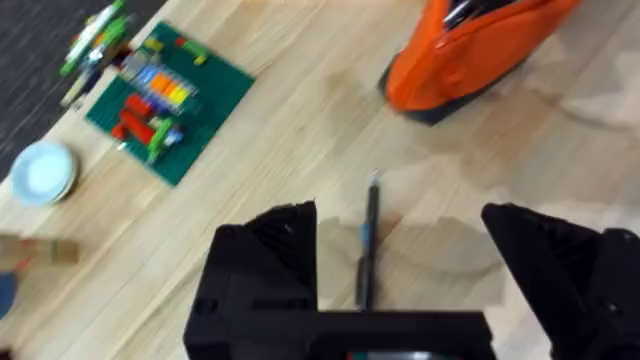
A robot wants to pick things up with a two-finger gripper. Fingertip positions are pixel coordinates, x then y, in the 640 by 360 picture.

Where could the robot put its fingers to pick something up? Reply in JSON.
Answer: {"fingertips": [[185, 61], [204, 42]]}

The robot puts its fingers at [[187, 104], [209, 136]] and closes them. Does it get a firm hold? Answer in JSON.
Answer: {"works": false, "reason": "misses"}

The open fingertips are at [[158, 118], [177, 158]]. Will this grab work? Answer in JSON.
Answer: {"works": true}

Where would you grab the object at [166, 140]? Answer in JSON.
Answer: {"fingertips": [[143, 168], [189, 119]]}

